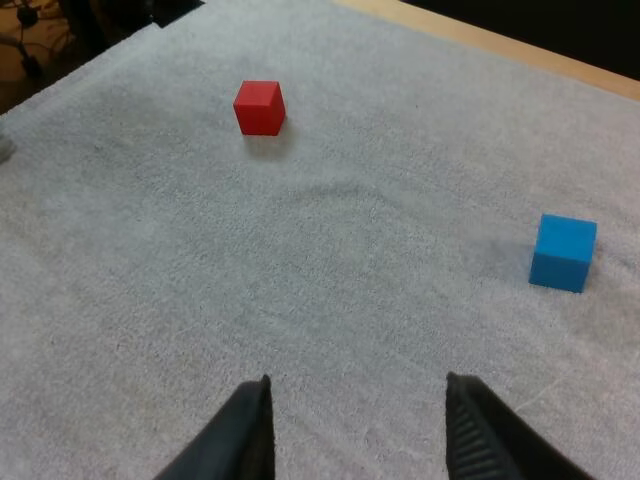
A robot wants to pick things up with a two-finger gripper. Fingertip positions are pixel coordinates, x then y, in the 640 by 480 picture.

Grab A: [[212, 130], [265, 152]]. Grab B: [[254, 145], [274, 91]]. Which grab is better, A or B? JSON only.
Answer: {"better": "B", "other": "slips"}

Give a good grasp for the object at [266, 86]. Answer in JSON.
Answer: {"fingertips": [[233, 112], [284, 133]]}

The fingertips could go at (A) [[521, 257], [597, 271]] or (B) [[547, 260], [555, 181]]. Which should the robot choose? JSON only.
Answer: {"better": "A", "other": "finger_hits_object"}

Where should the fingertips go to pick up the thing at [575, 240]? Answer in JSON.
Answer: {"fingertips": [[517, 254], [602, 269]]}

